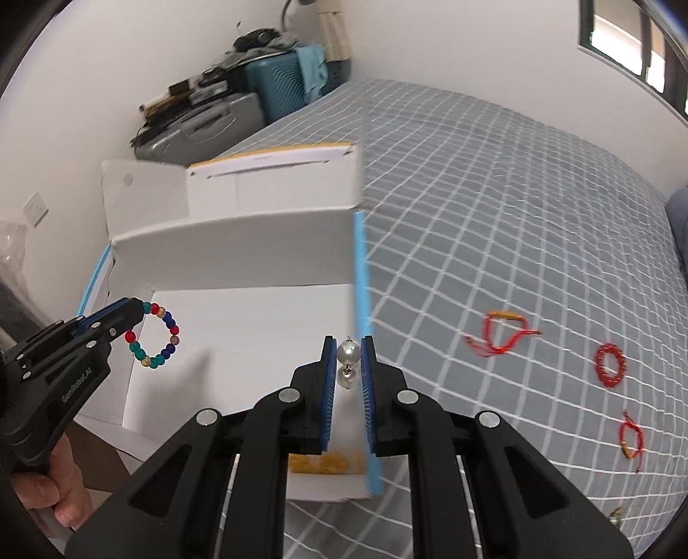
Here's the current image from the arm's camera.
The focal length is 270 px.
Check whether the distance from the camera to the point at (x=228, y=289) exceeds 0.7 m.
No.
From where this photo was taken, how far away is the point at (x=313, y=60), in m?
Roughly 0.774 m.
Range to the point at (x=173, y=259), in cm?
Roughly 27.6 cm.
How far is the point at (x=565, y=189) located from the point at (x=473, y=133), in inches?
Roughly 12.6 in.
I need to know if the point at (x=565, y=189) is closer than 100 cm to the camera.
Yes.
